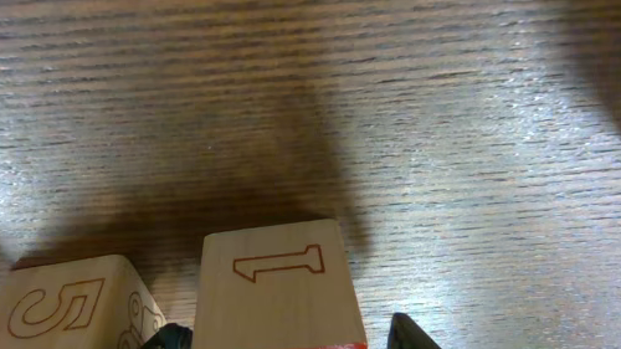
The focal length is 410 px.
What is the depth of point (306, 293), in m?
0.077
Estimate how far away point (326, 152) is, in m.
0.079
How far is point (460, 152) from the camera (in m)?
0.081
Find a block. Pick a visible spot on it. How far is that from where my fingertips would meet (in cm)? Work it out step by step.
Where the fingertips would meet: at (271, 345), depth ≈ 9.5 cm
Block: at (278, 344), depth ≈ 7.1 cm
Ahead = object depth - fingertip depth = 7.1 - 9.5 = -2.4 cm
Right of the fingertips ≈ 0.1 cm
Down from the fingertips ≈ -0.9 cm
Total distance = √(ahead² + right² + down²) = √((-2.4)² + 0.1² + (-0.9)²) = 2.6 cm
